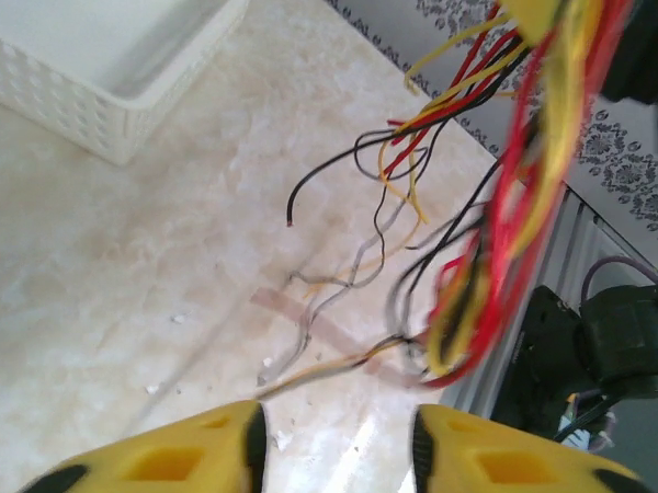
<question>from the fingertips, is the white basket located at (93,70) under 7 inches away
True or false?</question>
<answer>false</answer>
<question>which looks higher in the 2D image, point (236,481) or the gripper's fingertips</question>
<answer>the gripper's fingertips</answer>
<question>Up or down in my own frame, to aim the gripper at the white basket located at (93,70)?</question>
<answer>up</answer>
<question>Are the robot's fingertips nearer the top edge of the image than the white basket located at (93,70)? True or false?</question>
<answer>false</answer>
